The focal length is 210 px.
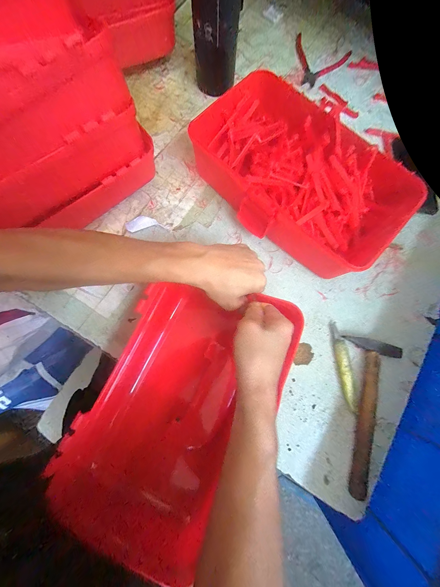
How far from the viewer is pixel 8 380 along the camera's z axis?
19.30 inches

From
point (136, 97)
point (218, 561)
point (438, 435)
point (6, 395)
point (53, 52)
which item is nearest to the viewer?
point (218, 561)

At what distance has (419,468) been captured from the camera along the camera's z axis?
28.9 centimetres

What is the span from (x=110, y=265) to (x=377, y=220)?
401mm

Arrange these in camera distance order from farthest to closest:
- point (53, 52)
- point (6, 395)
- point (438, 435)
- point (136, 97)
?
point (6, 395)
point (136, 97)
point (438, 435)
point (53, 52)

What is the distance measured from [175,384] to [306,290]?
280 mm

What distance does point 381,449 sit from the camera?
0.321 m

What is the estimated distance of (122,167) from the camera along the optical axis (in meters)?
0.315

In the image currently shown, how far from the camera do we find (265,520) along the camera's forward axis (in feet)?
0.584

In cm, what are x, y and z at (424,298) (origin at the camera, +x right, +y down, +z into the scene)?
(36.5, 0.9, 37.1)

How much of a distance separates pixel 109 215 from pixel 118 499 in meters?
0.439

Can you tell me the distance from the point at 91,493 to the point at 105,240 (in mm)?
318

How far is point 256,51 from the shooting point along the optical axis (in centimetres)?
47.8

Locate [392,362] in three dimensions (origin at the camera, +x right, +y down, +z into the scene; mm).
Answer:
(287, 114, 344)

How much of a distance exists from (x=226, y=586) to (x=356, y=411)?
0.269m

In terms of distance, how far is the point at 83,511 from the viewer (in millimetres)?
251

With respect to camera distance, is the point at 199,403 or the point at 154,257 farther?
the point at 199,403

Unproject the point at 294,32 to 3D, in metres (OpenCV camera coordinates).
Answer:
(0.171, -0.603, 0.480)

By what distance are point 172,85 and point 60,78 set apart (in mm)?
328

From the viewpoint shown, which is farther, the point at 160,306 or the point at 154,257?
the point at 160,306

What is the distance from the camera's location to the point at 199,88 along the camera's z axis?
44.2cm

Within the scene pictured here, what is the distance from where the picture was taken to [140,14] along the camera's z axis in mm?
351

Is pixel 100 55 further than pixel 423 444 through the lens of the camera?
No
